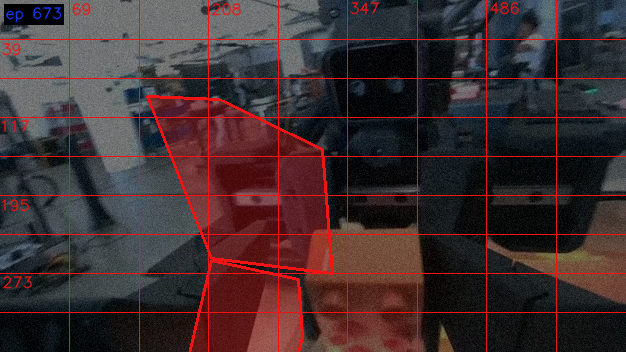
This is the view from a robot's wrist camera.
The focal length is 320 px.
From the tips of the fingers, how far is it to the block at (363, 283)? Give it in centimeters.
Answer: 2.7 cm.
